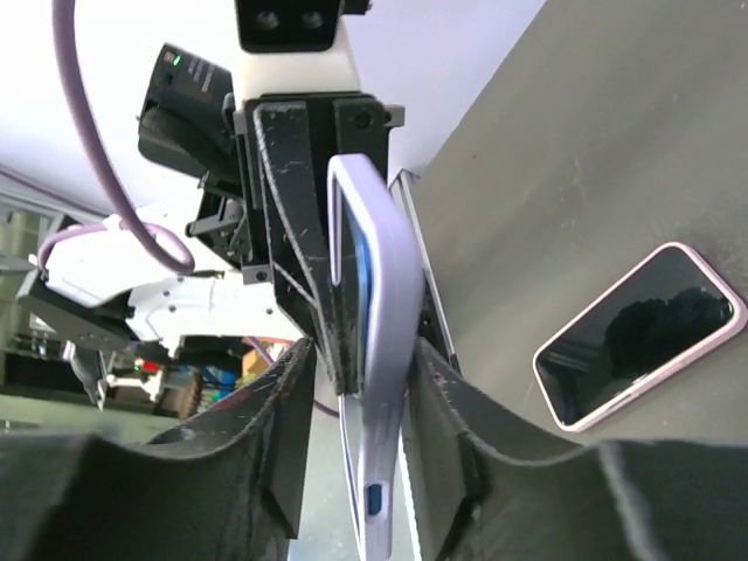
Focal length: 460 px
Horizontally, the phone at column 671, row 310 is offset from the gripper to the right.
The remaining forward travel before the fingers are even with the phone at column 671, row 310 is 10.0 centimetres.
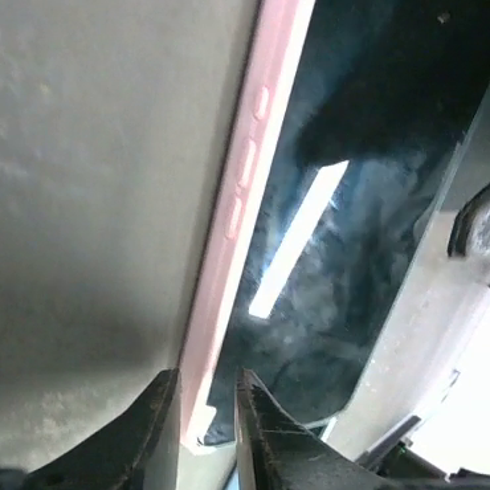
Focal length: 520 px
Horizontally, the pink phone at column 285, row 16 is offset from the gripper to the right.
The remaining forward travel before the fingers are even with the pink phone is 4.0 centimetres.
